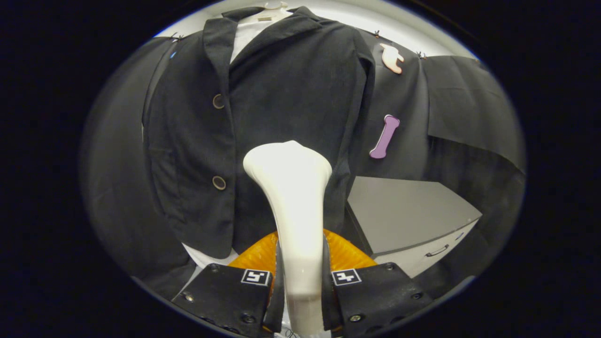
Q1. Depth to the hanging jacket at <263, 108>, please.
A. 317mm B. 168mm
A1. B.

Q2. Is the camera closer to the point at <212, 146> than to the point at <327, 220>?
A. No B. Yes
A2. B.

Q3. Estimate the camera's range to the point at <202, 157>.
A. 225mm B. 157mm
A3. B.

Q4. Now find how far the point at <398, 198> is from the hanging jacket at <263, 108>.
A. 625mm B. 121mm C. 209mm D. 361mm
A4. D.

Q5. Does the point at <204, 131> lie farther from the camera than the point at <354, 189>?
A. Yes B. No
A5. B.

